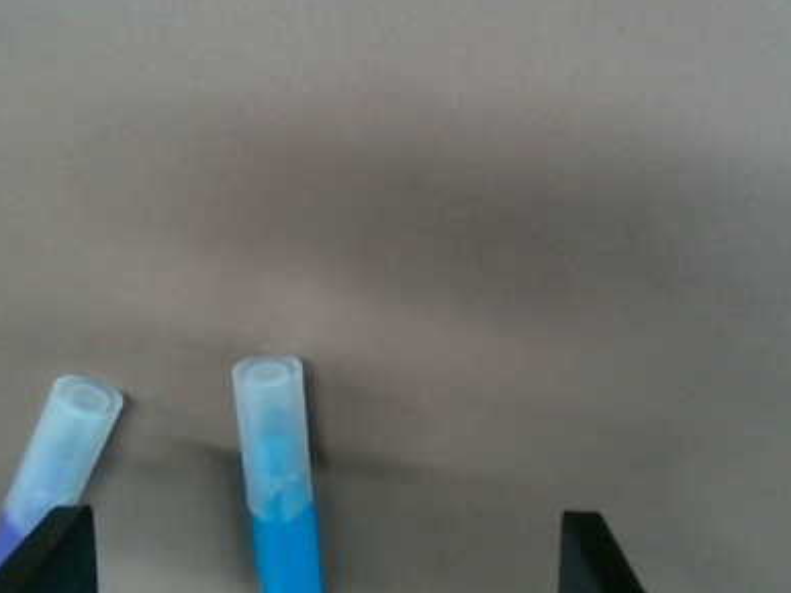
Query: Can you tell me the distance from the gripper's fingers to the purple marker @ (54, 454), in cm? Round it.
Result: About 7 cm
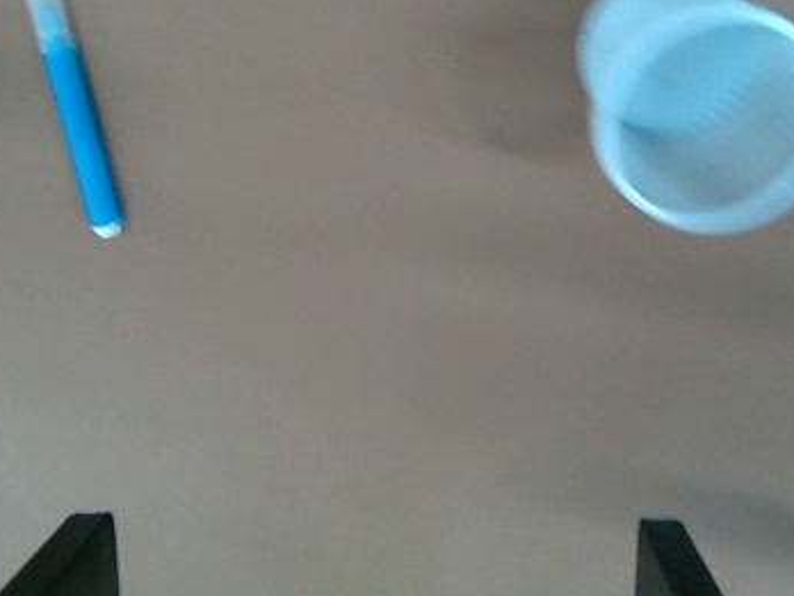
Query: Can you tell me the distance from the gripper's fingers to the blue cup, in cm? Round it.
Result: About 32 cm
